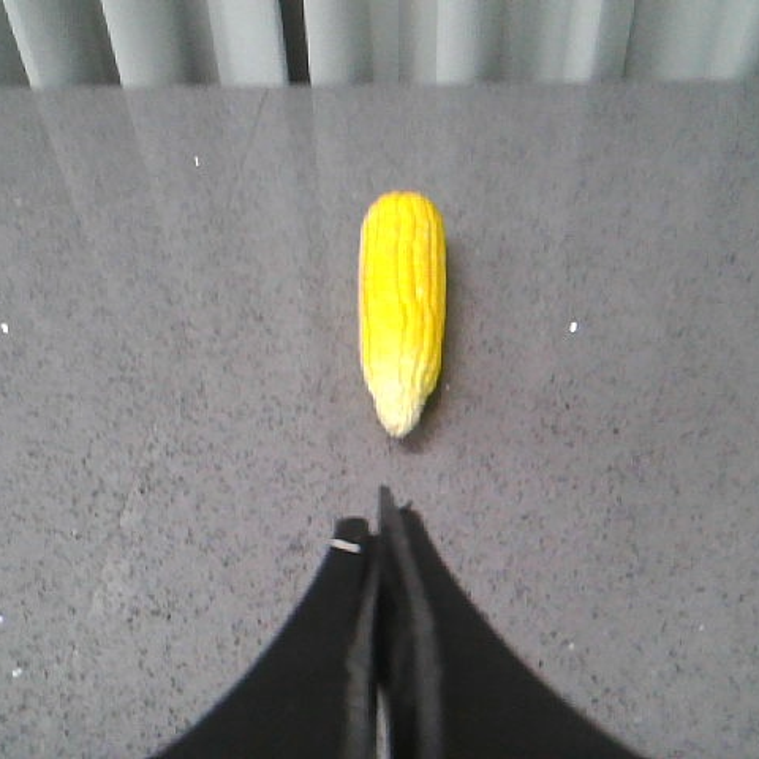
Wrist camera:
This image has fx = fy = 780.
(1) Which way is the corn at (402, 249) from the gripper, left or right? Format: JSON
Solution: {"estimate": "right"}
(2) Advance the TCP 0.14 m along its approach direction: would it remain short of the corn? Format: JSON
Solution: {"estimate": true}
